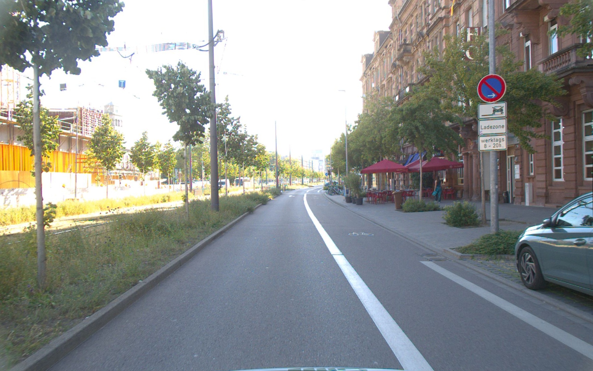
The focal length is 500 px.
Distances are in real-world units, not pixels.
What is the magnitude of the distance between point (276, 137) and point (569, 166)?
52.4 meters

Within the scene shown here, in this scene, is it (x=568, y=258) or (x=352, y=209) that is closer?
(x=568, y=258)

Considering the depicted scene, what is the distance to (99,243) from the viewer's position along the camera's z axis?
35.9 ft

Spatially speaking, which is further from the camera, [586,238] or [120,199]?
[120,199]

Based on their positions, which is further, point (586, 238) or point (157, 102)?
point (157, 102)

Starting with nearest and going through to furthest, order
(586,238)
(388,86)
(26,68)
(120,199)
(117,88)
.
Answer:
(586,238) < (26,68) < (117,88) < (120,199) < (388,86)

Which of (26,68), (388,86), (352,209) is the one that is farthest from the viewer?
(388,86)

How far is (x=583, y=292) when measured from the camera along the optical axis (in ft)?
20.8

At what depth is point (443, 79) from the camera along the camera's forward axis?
17236 millimetres

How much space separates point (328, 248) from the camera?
12504 millimetres

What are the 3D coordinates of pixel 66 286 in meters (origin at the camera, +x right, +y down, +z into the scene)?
(-3.30, 1.38, 7.00)

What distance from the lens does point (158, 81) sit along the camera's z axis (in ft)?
52.1

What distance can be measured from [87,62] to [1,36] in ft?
3.59

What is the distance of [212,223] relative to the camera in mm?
16234

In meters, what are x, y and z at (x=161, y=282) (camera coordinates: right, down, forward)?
(-2.16, 1.48, 7.74)

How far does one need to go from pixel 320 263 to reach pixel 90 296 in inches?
194

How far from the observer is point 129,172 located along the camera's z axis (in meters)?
71.0

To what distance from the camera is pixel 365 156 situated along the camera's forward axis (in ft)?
124

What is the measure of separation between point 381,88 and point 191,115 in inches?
1806

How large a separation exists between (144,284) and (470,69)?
13520 mm

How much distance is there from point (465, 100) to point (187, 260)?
11.6m

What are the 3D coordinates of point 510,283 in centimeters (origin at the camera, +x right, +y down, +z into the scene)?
(338, 155, 807)

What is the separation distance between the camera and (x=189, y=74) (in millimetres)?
16067
